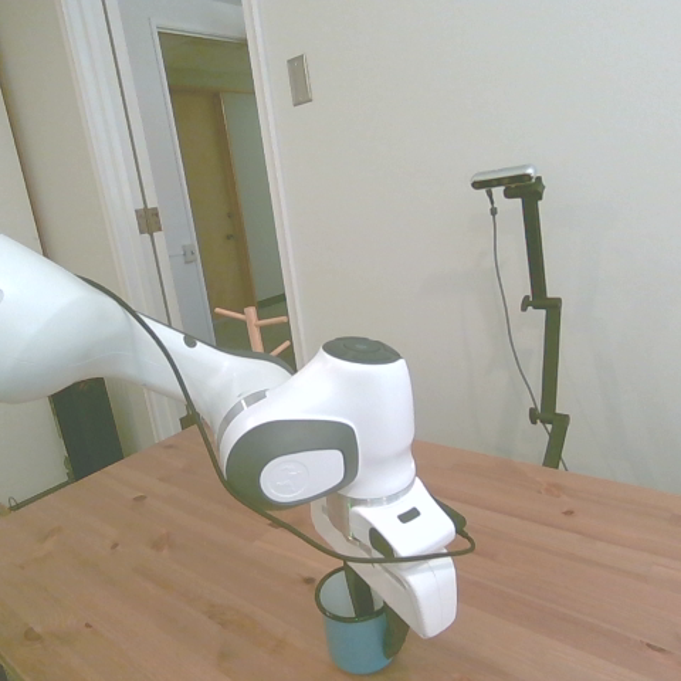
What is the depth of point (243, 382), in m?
0.513
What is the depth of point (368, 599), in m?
0.615
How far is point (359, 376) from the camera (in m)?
0.457
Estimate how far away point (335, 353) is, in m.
0.468
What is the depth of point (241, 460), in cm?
44.0
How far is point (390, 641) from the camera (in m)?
0.566
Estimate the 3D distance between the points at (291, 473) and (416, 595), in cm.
15.4
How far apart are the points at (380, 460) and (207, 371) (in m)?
0.182
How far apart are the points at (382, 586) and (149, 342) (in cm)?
31.5
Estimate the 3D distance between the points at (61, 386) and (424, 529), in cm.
31.5
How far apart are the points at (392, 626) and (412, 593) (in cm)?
9.2
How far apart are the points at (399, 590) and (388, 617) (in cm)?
6.8
